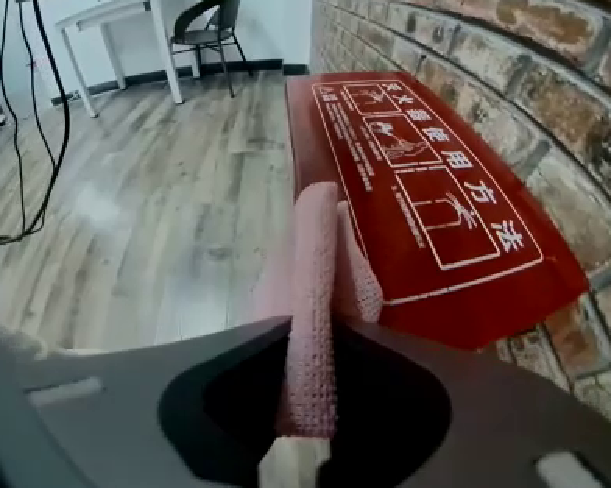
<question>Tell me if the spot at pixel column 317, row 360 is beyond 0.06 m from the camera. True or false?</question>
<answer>True</answer>
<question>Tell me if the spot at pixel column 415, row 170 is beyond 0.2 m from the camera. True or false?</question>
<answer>False</answer>
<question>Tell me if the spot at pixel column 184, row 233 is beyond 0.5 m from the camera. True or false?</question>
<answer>True</answer>
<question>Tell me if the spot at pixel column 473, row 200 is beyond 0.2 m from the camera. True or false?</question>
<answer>False</answer>
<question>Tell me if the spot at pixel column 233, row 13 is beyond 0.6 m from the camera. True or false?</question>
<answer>True</answer>
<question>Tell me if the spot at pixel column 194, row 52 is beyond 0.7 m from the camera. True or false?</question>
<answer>True</answer>
